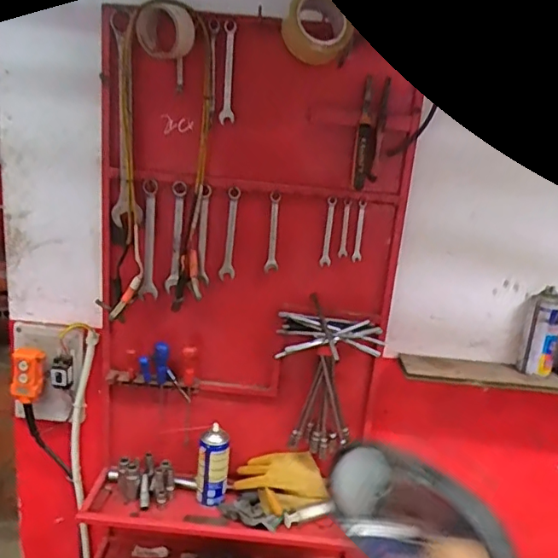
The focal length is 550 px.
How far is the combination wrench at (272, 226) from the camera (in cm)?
106.0
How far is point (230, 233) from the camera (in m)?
1.064
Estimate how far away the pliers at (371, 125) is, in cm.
98.5
